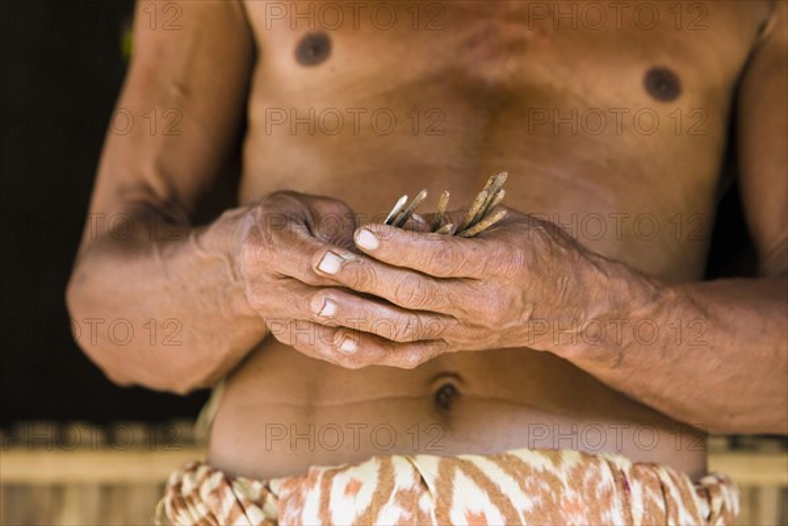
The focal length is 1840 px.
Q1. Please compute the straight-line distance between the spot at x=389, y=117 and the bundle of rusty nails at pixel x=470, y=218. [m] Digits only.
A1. 0.26

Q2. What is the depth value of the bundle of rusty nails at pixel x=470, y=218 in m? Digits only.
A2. 1.07

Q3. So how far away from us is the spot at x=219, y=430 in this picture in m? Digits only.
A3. 1.28

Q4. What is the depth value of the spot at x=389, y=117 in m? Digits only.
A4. 1.32

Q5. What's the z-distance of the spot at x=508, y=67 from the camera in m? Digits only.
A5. 1.33

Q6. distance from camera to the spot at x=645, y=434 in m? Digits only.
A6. 1.25

